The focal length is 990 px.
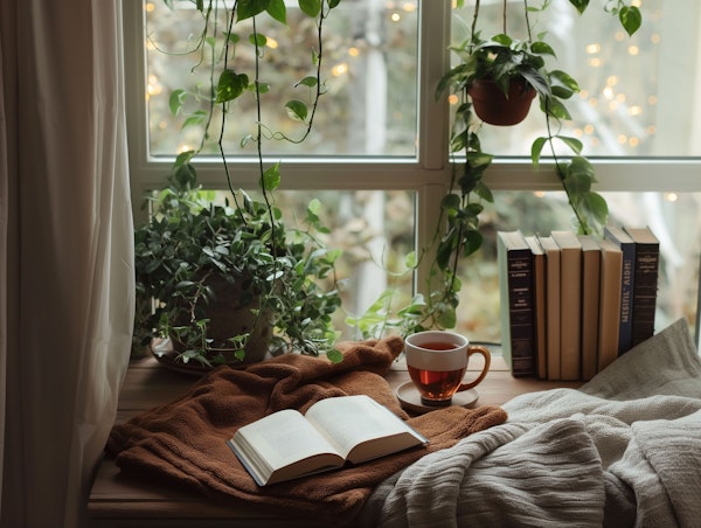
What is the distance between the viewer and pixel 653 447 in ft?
4.84

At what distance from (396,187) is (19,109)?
0.87 meters

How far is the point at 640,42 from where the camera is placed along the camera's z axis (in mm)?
2086

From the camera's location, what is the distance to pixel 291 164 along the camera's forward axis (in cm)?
208

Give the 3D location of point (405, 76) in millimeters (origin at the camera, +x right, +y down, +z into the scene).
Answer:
(117, -395, 2088)

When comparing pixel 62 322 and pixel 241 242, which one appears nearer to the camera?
pixel 62 322

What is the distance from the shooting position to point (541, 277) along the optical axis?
1918 millimetres

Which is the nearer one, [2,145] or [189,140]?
[2,145]

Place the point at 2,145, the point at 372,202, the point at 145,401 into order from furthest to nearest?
the point at 372,202 > the point at 145,401 > the point at 2,145

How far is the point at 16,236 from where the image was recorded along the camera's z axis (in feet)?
4.90

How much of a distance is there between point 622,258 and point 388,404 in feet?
1.80

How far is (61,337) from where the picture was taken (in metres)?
1.53

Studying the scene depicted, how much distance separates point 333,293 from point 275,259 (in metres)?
0.19

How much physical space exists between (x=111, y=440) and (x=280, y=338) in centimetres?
45

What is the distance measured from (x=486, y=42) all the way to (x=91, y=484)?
43.4 inches

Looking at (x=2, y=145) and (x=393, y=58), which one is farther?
(x=393, y=58)

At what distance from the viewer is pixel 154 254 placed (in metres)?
1.87

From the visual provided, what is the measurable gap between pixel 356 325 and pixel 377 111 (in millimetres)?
463

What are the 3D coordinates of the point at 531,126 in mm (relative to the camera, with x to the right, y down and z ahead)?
(385, -293, 2111)

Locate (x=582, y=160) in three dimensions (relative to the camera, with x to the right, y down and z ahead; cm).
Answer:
(48, -22, 206)

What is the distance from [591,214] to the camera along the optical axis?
6.77ft

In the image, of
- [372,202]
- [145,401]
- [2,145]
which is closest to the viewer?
[2,145]

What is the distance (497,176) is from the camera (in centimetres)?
210
